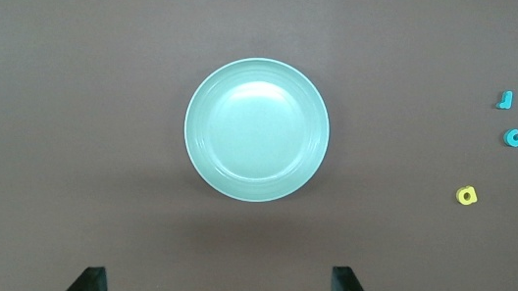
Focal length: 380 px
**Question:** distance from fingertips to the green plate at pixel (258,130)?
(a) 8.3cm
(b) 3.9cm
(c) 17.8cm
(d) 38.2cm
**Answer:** d

